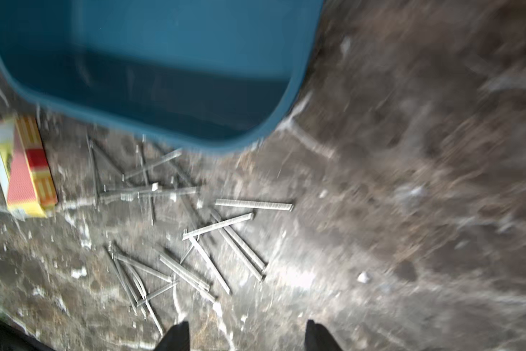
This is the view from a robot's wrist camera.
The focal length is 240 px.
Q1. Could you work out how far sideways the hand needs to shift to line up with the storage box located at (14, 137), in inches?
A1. It comes to 10.3 inches to the left.

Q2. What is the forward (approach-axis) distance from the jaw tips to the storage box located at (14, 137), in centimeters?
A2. About 20.5 centimeters along the axis.

